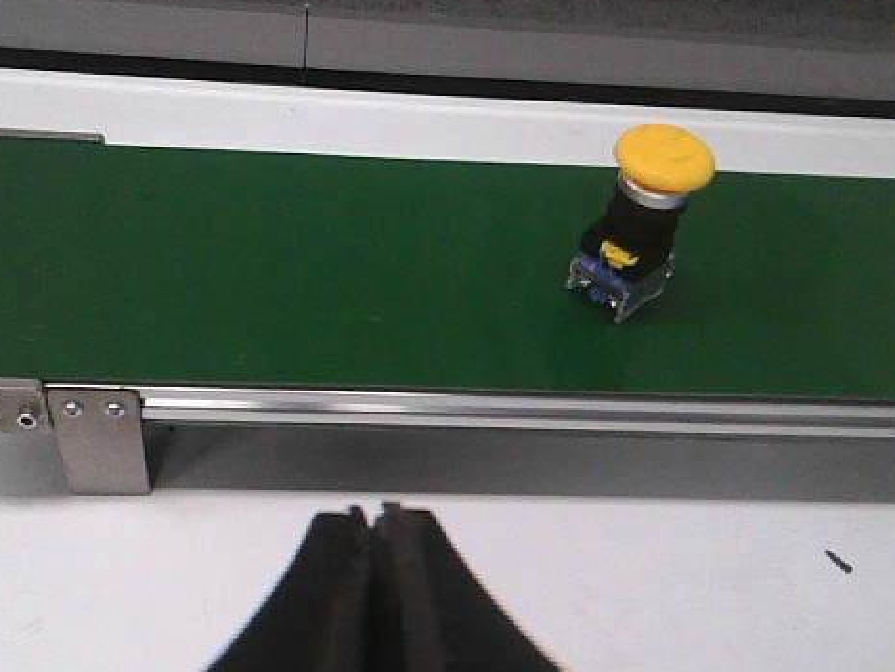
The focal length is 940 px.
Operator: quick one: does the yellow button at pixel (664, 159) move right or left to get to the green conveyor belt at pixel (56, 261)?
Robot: Left
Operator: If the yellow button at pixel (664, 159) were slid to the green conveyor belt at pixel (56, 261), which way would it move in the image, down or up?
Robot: Down
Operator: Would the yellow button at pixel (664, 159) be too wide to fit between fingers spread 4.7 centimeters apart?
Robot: No
